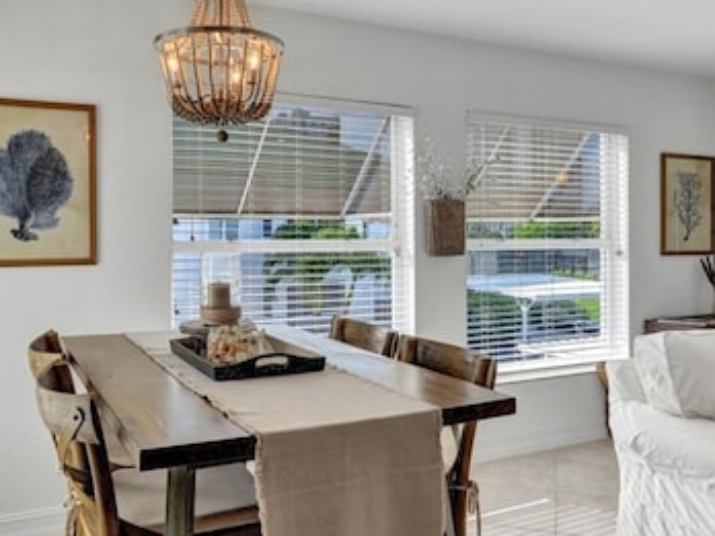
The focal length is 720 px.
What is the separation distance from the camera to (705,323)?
4788mm

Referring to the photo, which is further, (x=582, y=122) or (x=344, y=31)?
(x=582, y=122)

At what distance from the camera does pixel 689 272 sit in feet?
17.0

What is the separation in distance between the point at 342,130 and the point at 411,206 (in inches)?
22.7

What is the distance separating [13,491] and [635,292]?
386 cm

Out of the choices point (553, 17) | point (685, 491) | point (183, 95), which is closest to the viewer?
point (183, 95)

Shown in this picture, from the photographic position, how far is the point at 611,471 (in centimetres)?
413

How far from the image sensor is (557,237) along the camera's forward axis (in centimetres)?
466

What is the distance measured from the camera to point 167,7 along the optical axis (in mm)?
3277

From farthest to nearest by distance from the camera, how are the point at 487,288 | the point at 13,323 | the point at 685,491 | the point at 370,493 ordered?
the point at 487,288, the point at 13,323, the point at 685,491, the point at 370,493

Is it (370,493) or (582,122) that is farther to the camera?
(582,122)

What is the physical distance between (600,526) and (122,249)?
8.18 ft

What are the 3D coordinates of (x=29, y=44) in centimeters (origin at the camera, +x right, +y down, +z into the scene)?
(-139, -95, 300)

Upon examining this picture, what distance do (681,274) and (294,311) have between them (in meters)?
2.94

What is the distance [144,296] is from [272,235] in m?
0.73

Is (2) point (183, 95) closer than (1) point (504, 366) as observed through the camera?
Yes

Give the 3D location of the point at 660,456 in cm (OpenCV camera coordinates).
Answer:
(108, 67, 263)

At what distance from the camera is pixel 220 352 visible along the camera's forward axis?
195cm

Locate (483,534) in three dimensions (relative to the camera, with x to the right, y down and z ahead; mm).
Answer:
(554, 1171, 3240)

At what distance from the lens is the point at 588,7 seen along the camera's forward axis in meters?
3.55

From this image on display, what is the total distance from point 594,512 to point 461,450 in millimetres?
1930

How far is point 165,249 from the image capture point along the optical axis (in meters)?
3.32

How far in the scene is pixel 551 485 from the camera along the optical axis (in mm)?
3875
